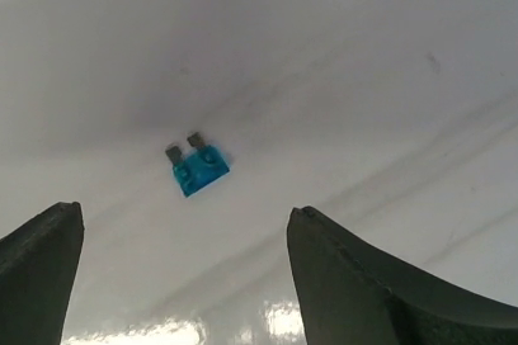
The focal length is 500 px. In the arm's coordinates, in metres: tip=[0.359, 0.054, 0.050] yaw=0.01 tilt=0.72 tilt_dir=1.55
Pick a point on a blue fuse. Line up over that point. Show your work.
Blue fuse: pixel (197, 170)
Spot straight below the gripper: (177, 189)
Error right in the picture ≈ 0.008 m
Error up in the picture ≈ 0.007 m
Picture right, in the arm's axes = (cos(yaw), sin(yaw)) = (cos(0.01), sin(0.01)) = (1.000, 0.010)
Picture up, in the arm's axes = (-sin(yaw), cos(yaw)) = (-0.010, 1.000)
Move = error right × picture right + error up × picture up = 0.008 × (1.000, 0.010) + 0.007 × (-0.010, 1.000) = (0.008, 0.007) m
Target = tip + move = (0.359, 0.054) + (0.008, 0.007) = (0.367, 0.061) m
Distance to move = √(0.008² + 0.007²) = 0.011 m
Already lined up (within 0.02 m)? 0.011 < 0.02, so yes
